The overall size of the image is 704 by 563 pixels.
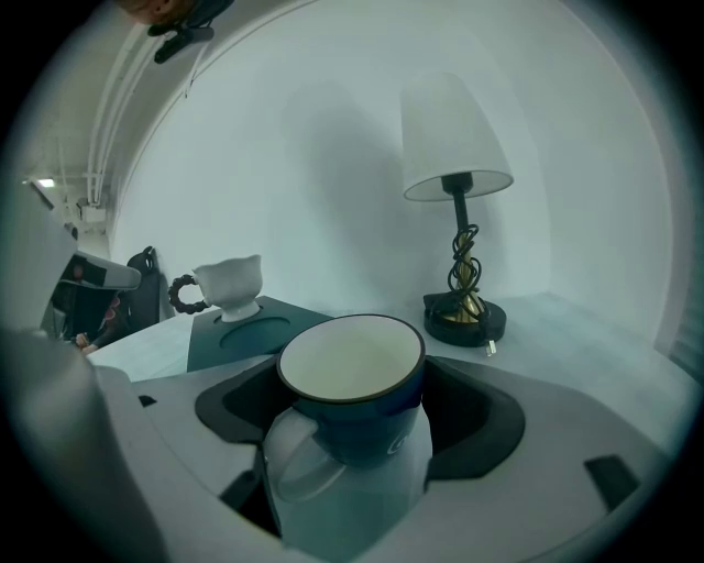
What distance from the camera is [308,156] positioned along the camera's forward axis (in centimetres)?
32.3

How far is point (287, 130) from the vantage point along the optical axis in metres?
0.318

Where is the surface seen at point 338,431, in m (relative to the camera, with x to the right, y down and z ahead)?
(-0.008, 0.082, 0.071)

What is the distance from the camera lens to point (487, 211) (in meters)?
0.258

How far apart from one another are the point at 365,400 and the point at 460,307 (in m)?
0.203

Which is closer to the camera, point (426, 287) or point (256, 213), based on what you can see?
point (426, 287)

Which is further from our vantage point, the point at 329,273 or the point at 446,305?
the point at 329,273

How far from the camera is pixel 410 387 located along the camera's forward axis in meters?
0.076

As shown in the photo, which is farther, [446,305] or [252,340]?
[446,305]

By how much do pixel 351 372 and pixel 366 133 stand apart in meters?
0.407

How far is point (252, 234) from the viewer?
0.403 meters

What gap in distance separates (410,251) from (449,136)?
20.7 centimetres

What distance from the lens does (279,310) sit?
0.219 m

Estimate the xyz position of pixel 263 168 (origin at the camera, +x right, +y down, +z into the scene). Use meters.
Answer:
(-0.233, -0.285, 0.355)

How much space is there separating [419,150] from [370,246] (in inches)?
7.79

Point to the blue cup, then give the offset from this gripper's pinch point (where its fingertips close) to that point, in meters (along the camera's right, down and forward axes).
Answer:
[354, 424], offset (0.008, 0.021, -0.038)

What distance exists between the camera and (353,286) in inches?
14.27

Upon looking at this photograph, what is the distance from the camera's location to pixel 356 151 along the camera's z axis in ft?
0.974
